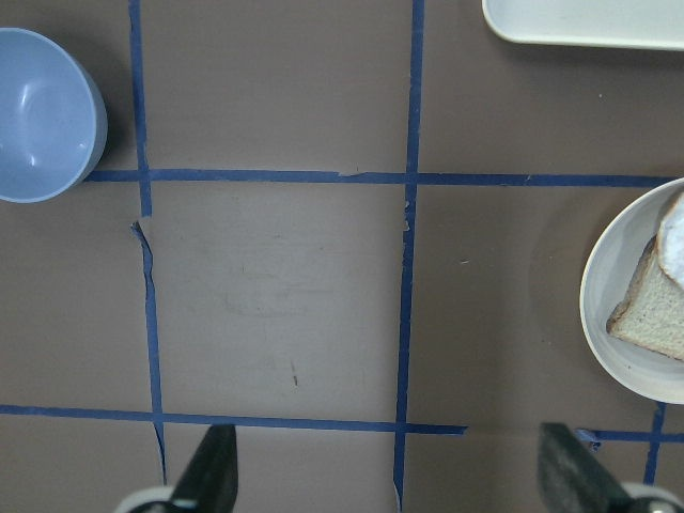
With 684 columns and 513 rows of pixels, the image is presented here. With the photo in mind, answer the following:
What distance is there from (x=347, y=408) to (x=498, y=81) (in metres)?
0.326

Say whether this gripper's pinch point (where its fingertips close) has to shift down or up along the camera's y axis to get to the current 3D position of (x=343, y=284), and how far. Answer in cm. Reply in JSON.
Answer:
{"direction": "up", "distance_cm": 3.3}

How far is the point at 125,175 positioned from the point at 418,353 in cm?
31.4

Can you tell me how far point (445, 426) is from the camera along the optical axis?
47.8 centimetres

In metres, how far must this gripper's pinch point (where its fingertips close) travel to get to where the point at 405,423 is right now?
0.339

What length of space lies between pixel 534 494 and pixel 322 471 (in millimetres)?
210

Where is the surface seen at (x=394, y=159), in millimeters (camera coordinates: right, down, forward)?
(44, -86, 433)

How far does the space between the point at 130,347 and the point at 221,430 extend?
0.383 meters

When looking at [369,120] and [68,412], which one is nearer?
[369,120]

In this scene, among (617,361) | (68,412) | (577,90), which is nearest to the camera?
(577,90)

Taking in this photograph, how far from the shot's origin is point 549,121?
42.0 centimetres

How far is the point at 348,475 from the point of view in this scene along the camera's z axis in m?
0.494

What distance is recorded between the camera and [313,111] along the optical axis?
0.429 metres

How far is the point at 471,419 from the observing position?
0.475m

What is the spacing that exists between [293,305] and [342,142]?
0.155m

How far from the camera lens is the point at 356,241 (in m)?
0.449

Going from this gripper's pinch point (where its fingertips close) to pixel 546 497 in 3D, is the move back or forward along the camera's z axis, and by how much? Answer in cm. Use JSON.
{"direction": "back", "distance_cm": 2.1}

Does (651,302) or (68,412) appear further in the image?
(68,412)

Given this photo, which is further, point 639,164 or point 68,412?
point 68,412

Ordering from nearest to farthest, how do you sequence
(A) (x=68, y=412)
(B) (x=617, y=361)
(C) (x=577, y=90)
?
(C) (x=577, y=90) < (B) (x=617, y=361) < (A) (x=68, y=412)

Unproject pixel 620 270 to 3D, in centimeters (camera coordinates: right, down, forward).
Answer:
(24.2, 1.1, 43.6)

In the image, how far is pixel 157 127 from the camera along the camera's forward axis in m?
0.439

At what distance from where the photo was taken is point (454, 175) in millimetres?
433

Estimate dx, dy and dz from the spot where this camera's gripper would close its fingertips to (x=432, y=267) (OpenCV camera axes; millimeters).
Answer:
(67, -49, 289)

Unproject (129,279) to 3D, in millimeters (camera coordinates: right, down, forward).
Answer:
(-203, 20, 467)

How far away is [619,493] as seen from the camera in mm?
110

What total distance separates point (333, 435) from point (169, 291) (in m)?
0.211
